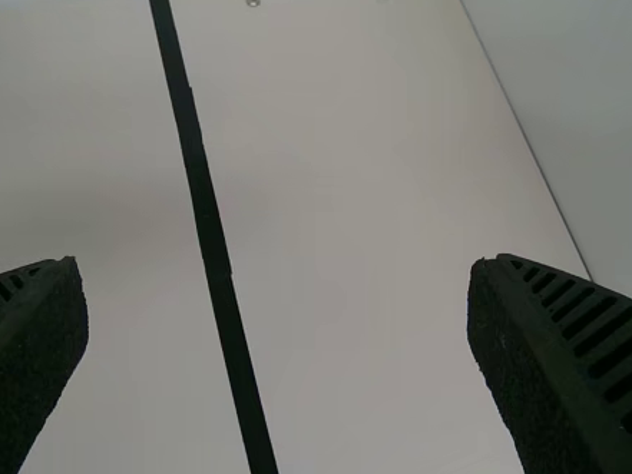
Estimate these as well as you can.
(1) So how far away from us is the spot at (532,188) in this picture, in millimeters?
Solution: Somewhere near 520 mm.
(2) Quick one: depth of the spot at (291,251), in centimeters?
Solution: Looks like 44.8 cm.
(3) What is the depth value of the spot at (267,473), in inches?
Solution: Depth: 14.8 in.
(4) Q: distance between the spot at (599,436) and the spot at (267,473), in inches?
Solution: Looks like 13.6 in.
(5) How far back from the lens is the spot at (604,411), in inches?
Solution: That's 2.8 in.
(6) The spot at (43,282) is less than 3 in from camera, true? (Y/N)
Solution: N
